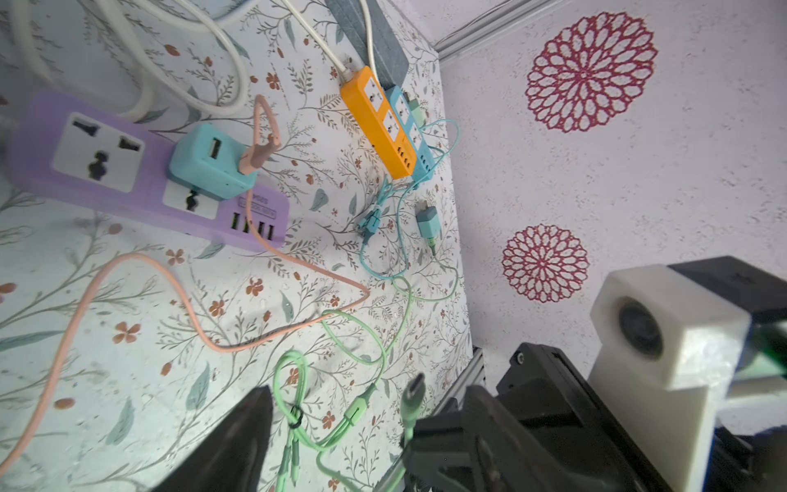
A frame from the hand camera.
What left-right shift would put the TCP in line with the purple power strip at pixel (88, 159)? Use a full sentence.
The horizontal offset in the image from the tool tip to the purple power strip at pixel (88, 159) is 15.7 centimeters left.
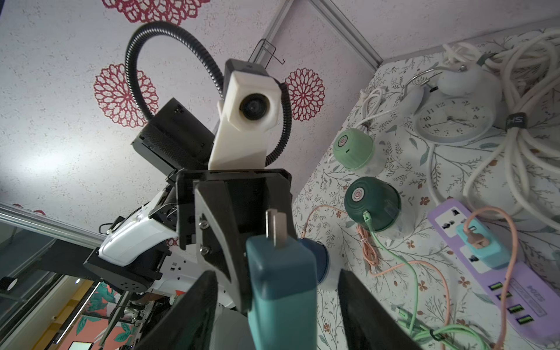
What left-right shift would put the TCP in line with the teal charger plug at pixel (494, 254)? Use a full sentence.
The horizontal offset in the image from the tool tip to the teal charger plug at pixel (494, 254) is 23.3 centimeters right.
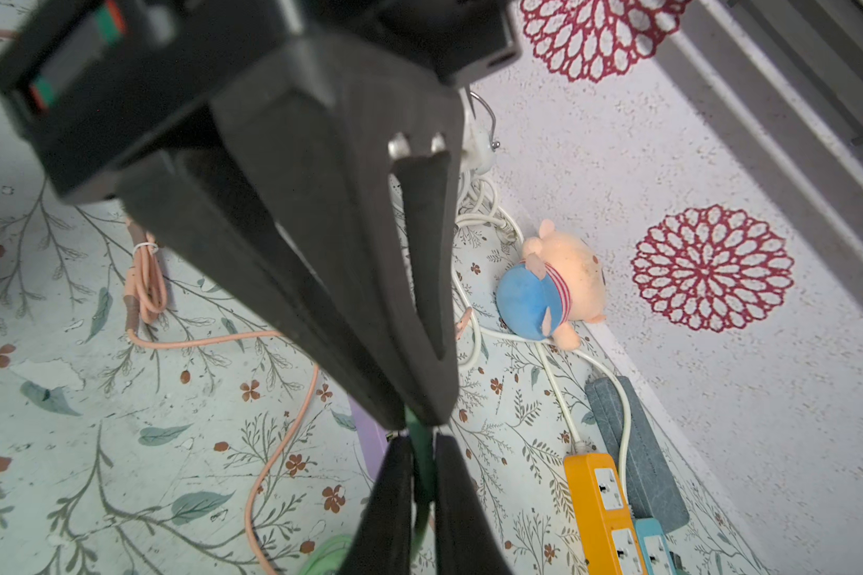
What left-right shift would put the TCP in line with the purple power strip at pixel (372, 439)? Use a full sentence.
The horizontal offset in the image from the tool tip to the purple power strip at pixel (372, 439) is 4.1 centimeters left.
